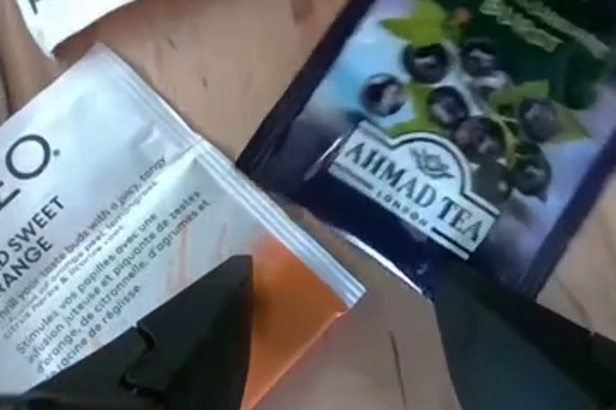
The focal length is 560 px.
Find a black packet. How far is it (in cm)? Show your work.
Pixel: (458, 117)
Endpoints: (335, 22), (599, 189)
Span in pixels = sqrt((599 - 335)**2 + (189 - 22)**2) = 312 px
Physical span ~ 6.4 cm
Distance = focal length * physical span / span in pixels = 560 * 6.4 / 312 = 11.5 cm
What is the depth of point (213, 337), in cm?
7.2
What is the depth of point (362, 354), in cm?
10.9
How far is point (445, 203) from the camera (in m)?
0.11
